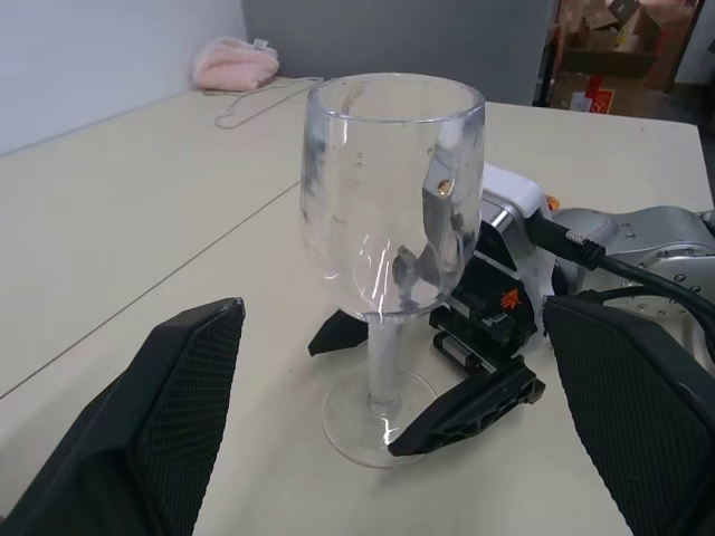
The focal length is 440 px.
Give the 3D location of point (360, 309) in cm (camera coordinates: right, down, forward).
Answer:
(0.2, 1.3, 16.5)

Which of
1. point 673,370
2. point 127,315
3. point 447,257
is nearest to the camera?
point 673,370

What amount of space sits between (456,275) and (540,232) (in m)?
0.056

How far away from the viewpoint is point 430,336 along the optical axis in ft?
0.949

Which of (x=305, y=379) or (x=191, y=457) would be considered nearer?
(x=191, y=457)

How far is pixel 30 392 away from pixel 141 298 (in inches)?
3.71

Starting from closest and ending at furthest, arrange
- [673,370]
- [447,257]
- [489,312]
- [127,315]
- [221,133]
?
[673,370] → [447,257] → [489,312] → [127,315] → [221,133]

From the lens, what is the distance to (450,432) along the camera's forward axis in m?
0.197

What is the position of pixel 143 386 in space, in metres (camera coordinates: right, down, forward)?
(-0.031, 0.016, 0.063)

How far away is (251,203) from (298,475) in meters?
0.295

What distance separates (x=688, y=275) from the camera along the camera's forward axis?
0.757ft

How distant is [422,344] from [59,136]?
635 mm

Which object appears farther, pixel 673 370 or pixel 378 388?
pixel 378 388

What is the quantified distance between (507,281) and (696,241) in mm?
113

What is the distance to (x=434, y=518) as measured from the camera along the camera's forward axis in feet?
0.660

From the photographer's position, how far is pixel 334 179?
143mm

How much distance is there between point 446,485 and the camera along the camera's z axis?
21.5cm

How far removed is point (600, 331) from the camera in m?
0.080

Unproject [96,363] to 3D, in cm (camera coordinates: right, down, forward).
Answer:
(-17.0, 5.8, 28.5)

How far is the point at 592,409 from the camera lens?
81mm

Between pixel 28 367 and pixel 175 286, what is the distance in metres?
0.109

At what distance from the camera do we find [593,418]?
0.080 m

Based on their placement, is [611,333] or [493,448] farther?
[493,448]
